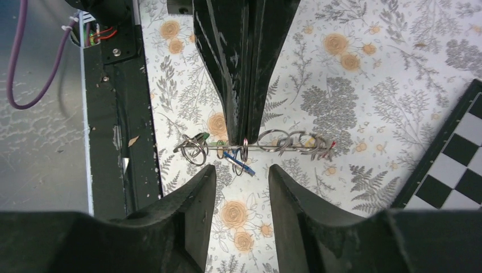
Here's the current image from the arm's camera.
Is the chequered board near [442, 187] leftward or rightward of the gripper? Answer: right
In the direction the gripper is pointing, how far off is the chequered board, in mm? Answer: 79
